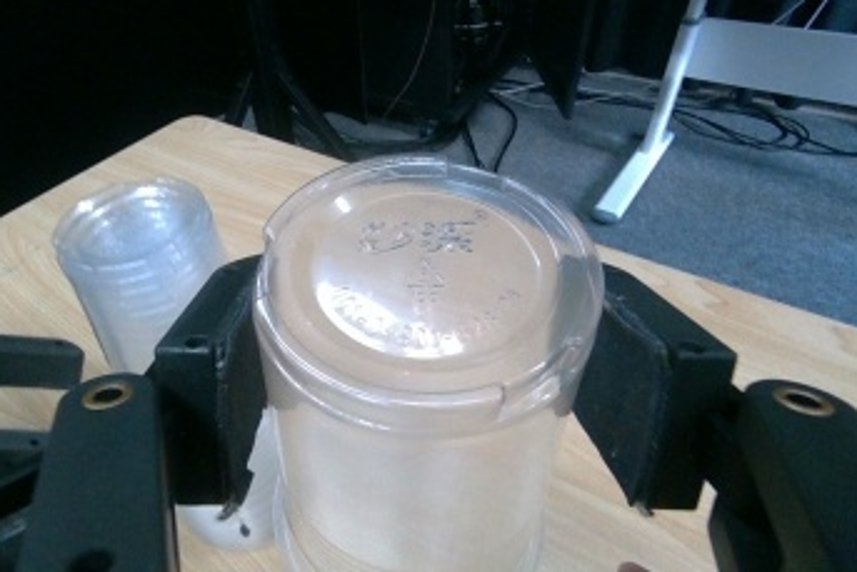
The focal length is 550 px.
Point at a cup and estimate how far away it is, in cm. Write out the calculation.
Location: (136, 238)
Opposite edges: (80, 301), (217, 233)
Size in the image = √((217 − 80)² + (301 − 233)²) = 153 px
Real size ≈ 4.9 cm
Depth = focal length × real size ÷ size in the image = 550 × 4.9 ÷ 153 = 17.6 cm
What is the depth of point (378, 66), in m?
1.497
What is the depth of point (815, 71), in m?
1.253
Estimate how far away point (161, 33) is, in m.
1.326
